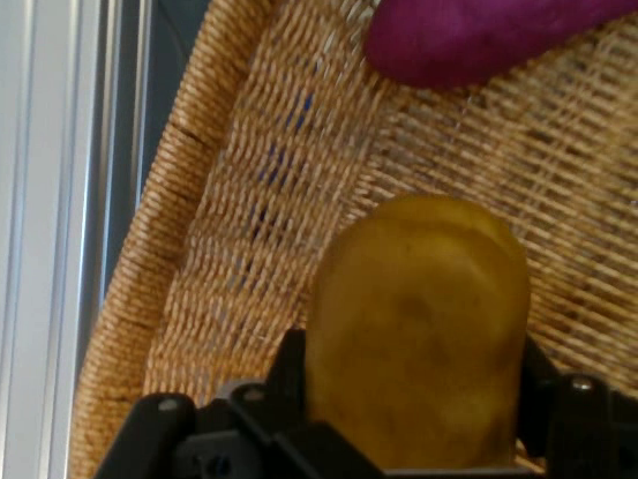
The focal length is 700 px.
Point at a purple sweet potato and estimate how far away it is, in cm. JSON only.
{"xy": [455, 23], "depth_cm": 21.6}
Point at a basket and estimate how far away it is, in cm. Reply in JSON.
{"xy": [287, 139], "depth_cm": 25.6}
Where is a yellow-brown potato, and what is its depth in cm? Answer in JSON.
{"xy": [421, 294], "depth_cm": 14.6}
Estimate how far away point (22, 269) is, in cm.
37.2
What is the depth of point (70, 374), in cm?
35.3
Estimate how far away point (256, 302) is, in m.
0.268
